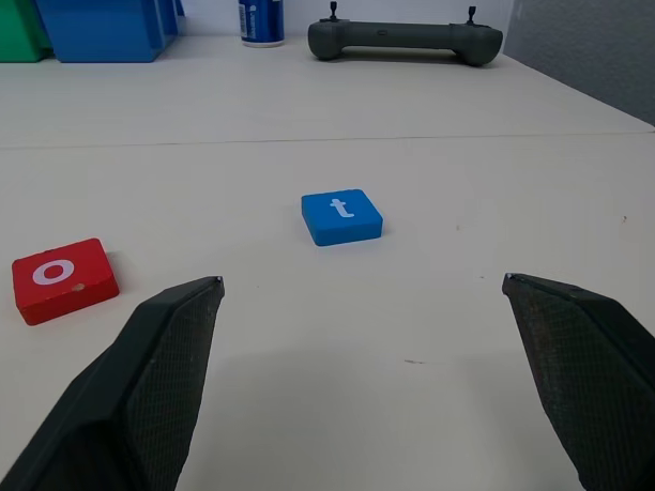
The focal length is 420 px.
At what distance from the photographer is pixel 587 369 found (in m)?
0.072

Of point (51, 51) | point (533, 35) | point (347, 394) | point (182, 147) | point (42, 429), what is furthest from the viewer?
point (533, 35)

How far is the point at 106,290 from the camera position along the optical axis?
160 mm

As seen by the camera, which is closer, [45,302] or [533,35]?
[45,302]

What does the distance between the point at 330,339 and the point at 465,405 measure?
4.7 centimetres

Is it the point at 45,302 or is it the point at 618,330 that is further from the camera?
the point at 45,302

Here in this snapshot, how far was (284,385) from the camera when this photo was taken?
0.126 meters

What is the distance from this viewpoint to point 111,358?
0.063 m

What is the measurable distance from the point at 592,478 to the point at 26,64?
59.3 centimetres

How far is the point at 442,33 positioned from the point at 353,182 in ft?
1.073

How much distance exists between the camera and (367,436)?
0.117 metres

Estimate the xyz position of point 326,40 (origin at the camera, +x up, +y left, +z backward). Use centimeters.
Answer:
(23.2, 0.1, -47.8)

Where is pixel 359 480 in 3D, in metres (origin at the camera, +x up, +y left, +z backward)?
(-0.061, -0.008, -0.107)

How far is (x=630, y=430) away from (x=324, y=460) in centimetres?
7.2

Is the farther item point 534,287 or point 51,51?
point 51,51

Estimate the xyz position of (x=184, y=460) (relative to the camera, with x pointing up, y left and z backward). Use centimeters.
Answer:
(-3.9, 2.6, -7.6)

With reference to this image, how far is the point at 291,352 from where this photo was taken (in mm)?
138

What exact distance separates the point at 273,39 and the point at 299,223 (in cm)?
44.3

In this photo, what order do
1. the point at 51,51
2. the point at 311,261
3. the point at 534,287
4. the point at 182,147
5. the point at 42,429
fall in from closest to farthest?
the point at 42,429
the point at 534,287
the point at 311,261
the point at 182,147
the point at 51,51

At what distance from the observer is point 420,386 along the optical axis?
132 mm

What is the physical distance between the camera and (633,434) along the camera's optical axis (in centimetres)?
6.2

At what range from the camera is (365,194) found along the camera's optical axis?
0.237m

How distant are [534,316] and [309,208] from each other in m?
0.130
